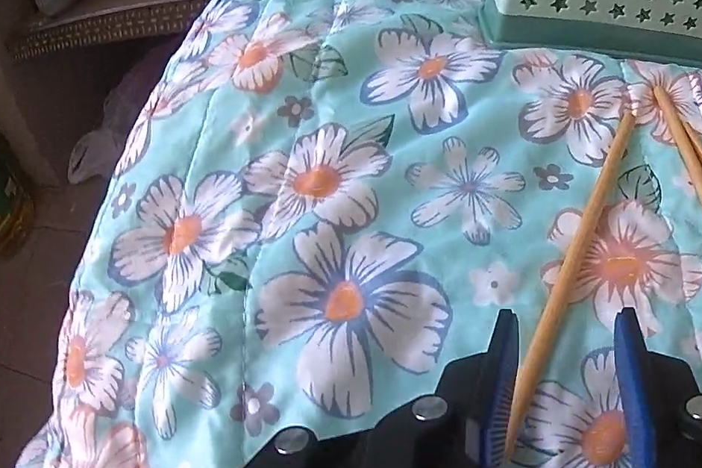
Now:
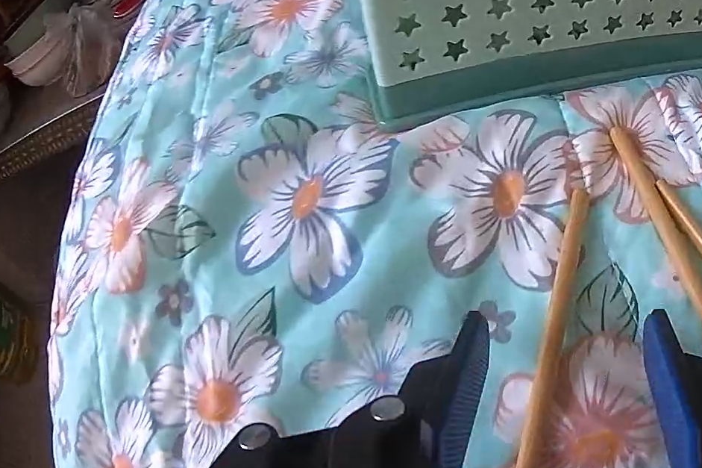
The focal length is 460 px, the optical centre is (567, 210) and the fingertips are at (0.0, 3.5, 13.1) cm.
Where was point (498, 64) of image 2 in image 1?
[584, 24]
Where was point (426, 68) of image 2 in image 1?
[536, 10]
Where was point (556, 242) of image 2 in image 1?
[608, 141]
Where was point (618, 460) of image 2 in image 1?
[637, 283]
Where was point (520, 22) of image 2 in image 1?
out of view
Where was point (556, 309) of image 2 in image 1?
[603, 178]
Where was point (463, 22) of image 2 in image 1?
out of view
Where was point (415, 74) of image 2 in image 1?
[527, 12]
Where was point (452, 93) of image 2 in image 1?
[546, 35]
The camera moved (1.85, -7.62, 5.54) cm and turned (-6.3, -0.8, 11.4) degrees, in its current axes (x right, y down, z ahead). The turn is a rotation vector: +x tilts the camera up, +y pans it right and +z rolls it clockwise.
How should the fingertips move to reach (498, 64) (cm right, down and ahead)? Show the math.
In image 1: (584, 24)
Lens distortion: too large to triangulate
Depth by eye ≈ 19.0 cm
Right of the camera ≈ -3.0 cm
Down from the camera ≈ -6.3 cm
From the fingertips = (right, down, depth) − fingertips = (-3.0, -6.3, 19.0) − (0.0, 3.5, 13.1) = (-3.0, -9.8, 5.9) cm
Would closing now pinch that exact spot? no
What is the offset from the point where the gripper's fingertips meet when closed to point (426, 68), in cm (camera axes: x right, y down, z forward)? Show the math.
In image 1: (536, 10)
Lens distortion: too large to triangulate
Depth by eye ≈ 17.5 cm
Right of the camera ≈ -5.8 cm
Down from the camera ≈ -5.8 cm
From the fingertips = (right, down, depth) − fingertips = (-5.8, -5.8, 17.5) − (0.0, 3.5, 13.1) = (-5.8, -9.3, 4.4) cm
Would closing now pinch that exact spot? no
